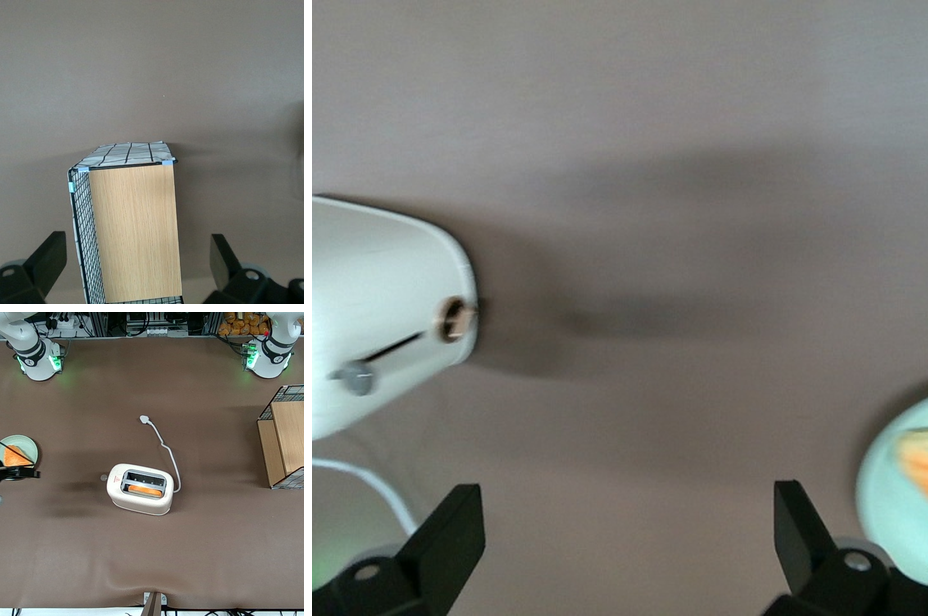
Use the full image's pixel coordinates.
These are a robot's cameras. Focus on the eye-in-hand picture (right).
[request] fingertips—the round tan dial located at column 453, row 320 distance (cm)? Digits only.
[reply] 29.7
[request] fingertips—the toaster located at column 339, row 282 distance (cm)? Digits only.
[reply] 26.7
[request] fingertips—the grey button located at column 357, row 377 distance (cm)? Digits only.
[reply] 23.7
